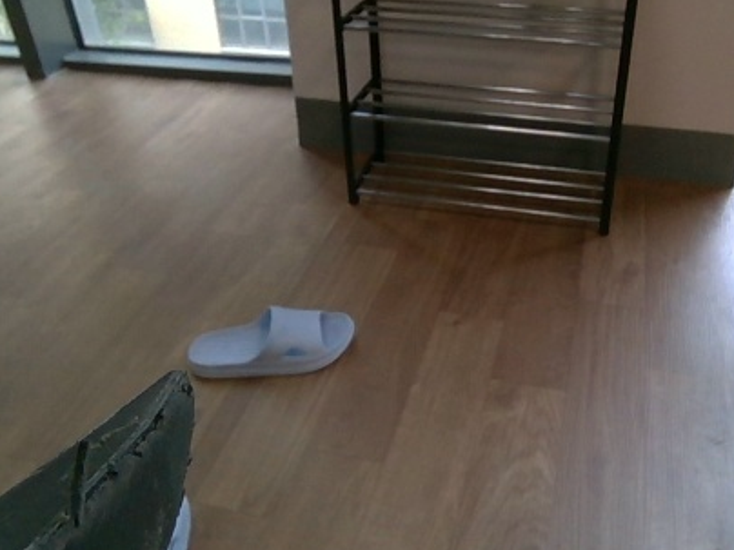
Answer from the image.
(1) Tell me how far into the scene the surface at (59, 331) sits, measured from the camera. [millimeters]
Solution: 1046 mm
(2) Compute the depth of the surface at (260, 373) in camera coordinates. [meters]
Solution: 0.972 m
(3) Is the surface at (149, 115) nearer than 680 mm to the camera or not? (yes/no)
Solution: No
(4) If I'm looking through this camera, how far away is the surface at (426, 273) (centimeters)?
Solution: 110.8 cm
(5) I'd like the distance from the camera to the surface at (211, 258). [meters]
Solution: 1.175 m
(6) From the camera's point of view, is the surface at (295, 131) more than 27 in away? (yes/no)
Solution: Yes
